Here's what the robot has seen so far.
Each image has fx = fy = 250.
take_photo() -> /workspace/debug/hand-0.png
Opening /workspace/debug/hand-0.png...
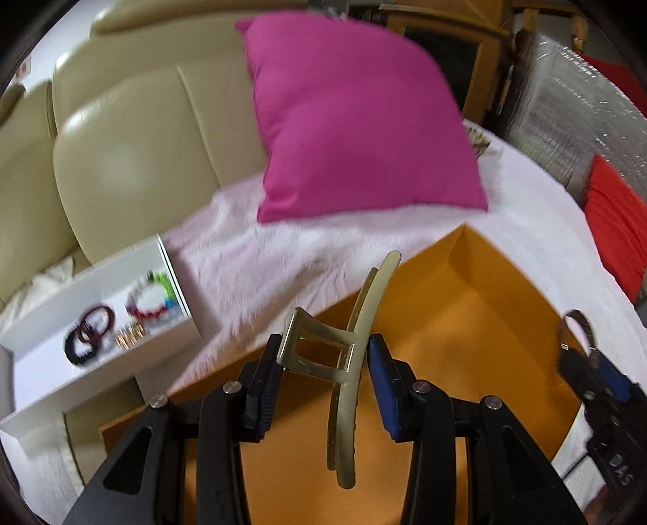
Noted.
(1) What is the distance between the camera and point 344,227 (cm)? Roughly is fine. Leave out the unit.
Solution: 29
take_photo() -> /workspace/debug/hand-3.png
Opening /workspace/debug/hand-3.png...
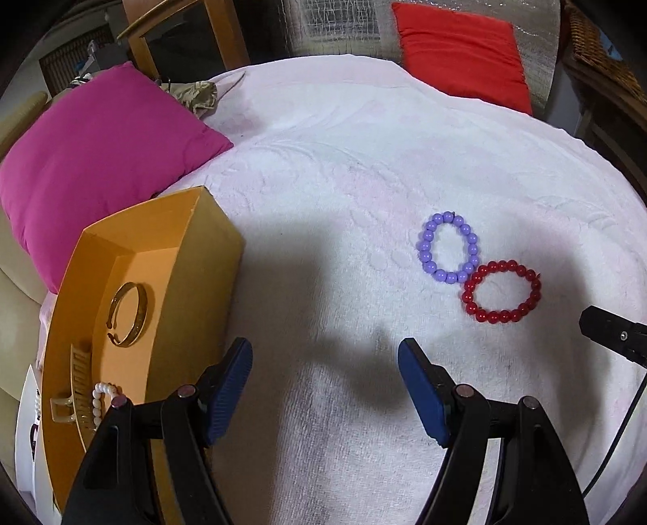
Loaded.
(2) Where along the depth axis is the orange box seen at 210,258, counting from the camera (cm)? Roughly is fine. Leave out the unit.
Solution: 14
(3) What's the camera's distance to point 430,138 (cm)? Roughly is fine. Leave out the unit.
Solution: 26
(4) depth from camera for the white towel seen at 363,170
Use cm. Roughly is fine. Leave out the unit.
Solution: 23
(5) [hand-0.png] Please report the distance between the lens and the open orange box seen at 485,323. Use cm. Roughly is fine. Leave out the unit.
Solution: 21
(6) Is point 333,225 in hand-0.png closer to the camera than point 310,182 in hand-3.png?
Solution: No
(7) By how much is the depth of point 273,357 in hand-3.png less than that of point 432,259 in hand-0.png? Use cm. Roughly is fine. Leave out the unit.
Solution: 7
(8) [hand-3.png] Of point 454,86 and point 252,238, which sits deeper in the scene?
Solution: point 454,86
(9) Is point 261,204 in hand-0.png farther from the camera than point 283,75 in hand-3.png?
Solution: No
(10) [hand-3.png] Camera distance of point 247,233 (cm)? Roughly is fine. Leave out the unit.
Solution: 21
